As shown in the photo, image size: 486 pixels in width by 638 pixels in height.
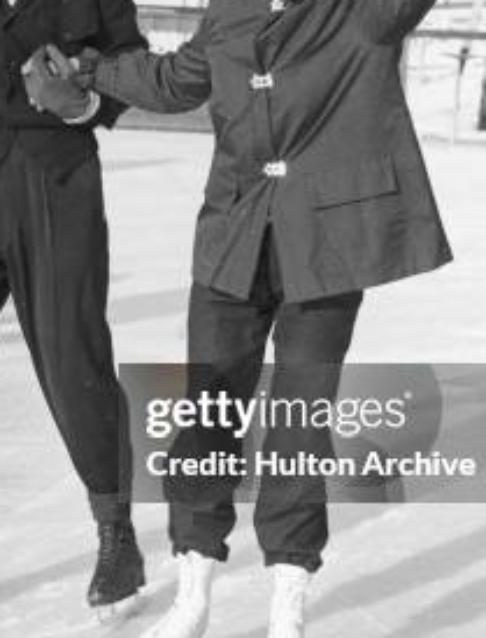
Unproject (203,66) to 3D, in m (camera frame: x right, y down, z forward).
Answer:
(-0.07, -0.47, 3.56)

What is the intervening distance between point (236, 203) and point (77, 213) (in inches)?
14.4

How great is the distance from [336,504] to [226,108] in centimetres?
167

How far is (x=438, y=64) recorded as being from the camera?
30.9 meters

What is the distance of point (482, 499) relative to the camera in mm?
5040

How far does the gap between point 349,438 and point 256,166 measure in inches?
87.6

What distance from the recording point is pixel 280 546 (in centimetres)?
352

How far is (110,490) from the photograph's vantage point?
391cm

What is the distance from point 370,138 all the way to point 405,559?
1.31 meters

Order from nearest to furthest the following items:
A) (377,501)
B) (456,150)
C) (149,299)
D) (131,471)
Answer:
1. (131,471)
2. (377,501)
3. (149,299)
4. (456,150)

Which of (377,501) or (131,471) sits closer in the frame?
(131,471)

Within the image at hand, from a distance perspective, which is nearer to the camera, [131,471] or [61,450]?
[131,471]

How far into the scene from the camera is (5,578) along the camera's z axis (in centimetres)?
415

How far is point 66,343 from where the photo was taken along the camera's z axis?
12.3 ft

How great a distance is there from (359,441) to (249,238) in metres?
2.25

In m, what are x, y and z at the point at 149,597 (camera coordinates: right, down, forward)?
(-0.19, 0.58, 4.06)

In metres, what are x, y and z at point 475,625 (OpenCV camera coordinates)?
(0.47, 0.61, 3.94)

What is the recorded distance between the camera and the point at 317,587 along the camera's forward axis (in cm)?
418

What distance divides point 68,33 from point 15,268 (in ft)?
1.54

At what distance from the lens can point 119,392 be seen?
3.91 metres

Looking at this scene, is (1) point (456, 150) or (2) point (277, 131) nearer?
(2) point (277, 131)

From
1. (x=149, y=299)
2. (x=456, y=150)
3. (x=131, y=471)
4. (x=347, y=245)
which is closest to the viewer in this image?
(x=347, y=245)

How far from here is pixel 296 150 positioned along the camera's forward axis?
3450 millimetres
